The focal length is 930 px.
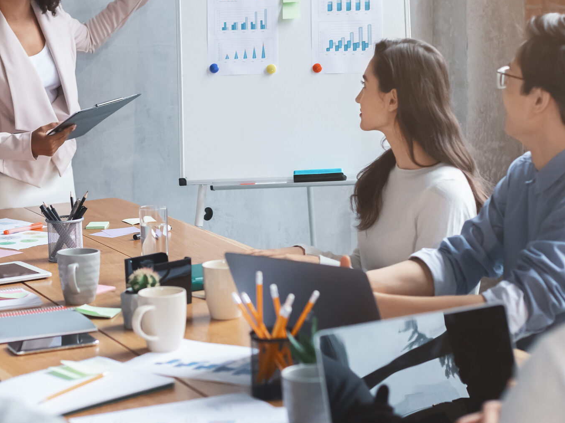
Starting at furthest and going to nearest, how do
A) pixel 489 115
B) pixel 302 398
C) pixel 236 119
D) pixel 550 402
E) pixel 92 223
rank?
pixel 489 115, pixel 236 119, pixel 92 223, pixel 302 398, pixel 550 402

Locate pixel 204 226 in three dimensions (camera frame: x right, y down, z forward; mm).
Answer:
(-325, 60, 3874)

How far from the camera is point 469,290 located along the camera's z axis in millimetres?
2082

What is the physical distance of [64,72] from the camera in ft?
10.4

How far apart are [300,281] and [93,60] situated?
7.92ft

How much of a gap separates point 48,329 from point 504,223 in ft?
3.18

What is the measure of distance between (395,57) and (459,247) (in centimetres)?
51

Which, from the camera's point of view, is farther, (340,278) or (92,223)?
(92,223)

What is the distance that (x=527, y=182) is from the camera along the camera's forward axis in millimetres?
1904

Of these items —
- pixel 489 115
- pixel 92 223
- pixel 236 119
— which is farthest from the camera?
pixel 489 115

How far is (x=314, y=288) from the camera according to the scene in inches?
55.4

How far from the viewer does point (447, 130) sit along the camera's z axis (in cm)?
222

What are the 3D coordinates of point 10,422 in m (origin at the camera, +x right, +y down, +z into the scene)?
(-0.22, 0.17, 0.75)

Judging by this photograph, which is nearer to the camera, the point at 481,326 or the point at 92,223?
the point at 481,326

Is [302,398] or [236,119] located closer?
[302,398]

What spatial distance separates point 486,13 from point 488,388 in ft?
9.08

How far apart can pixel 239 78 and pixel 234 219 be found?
89cm

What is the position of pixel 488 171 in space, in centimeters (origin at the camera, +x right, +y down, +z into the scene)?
(85, -17, 387)

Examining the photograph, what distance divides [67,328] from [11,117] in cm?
159

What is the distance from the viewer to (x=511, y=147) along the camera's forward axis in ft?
12.6

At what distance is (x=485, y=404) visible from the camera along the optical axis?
40.7 inches

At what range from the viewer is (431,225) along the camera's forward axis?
216cm

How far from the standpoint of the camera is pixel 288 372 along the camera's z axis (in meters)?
1.21
